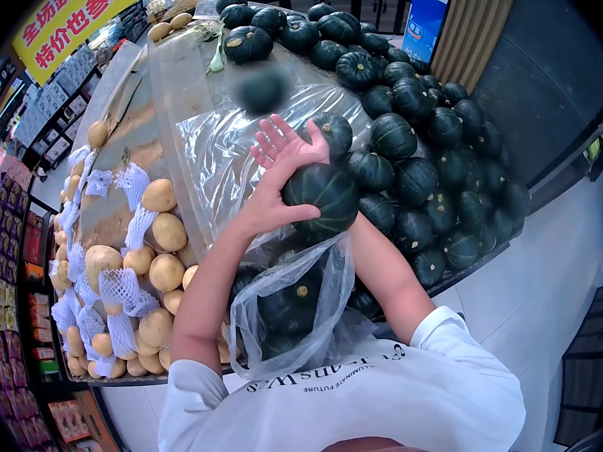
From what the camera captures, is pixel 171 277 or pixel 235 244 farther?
pixel 171 277

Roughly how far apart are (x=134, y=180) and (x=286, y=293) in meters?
0.386

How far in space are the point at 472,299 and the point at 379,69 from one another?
1.444 m

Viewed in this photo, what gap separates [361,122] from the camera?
17.20 inches

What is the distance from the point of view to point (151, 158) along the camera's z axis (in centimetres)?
40.4

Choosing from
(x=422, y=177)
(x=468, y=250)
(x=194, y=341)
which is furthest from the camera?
(x=468, y=250)

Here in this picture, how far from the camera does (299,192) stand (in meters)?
0.272

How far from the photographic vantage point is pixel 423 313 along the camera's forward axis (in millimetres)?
275

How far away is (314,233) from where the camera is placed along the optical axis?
29.2cm

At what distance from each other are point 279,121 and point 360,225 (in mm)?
211

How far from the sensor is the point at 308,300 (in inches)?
12.32

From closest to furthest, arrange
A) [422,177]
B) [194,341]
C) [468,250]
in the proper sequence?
[194,341], [422,177], [468,250]

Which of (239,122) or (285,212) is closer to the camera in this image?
(285,212)

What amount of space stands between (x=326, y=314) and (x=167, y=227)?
12.21 inches

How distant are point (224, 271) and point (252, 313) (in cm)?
6.8

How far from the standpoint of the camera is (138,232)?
354mm

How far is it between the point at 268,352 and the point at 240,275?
4.96 inches

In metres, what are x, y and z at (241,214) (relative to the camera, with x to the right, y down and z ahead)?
(-0.079, -0.015, 0.298)

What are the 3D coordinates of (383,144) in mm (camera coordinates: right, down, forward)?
(143, -145, 373)

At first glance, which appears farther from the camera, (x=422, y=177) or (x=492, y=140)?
(x=492, y=140)

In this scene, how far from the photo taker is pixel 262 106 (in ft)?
1.335

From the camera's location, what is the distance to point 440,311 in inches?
9.28

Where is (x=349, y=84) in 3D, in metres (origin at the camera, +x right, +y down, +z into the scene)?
(0.101, -0.305, 0.423)
